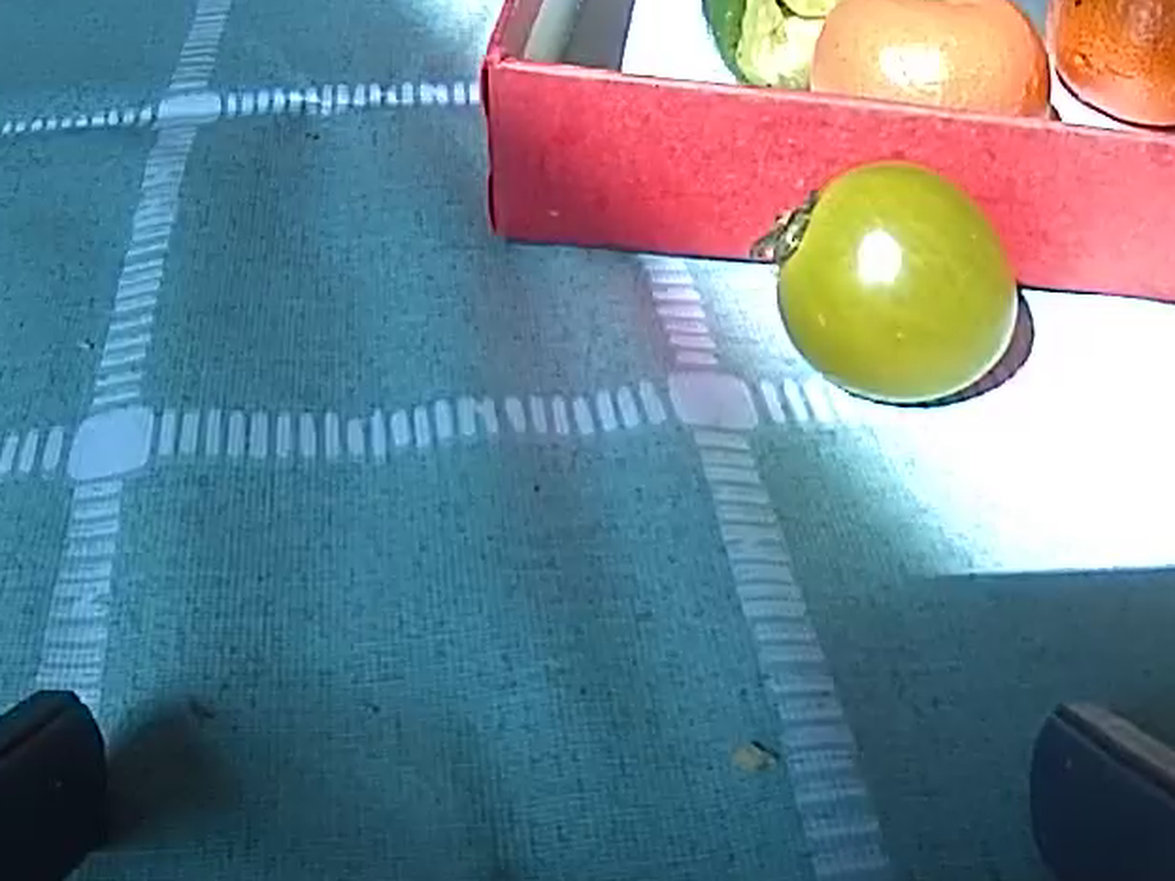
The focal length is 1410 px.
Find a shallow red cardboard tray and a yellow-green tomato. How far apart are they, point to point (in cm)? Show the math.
Shallow red cardboard tray: pixel (602, 153), depth ≈ 22.4 cm
Yellow-green tomato: pixel (894, 291), depth ≈ 19.2 cm
Offset across the image ≈ 4.6 cm
Depth offset = 22.4 − 19.2 = 3.2 cm
Total distance = √(offset across the image² + depth offset²) = √(4.6² + 3.2²) = 5.6 cm
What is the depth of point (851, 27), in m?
0.240
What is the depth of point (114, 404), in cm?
20.5
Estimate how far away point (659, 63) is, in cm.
29.4
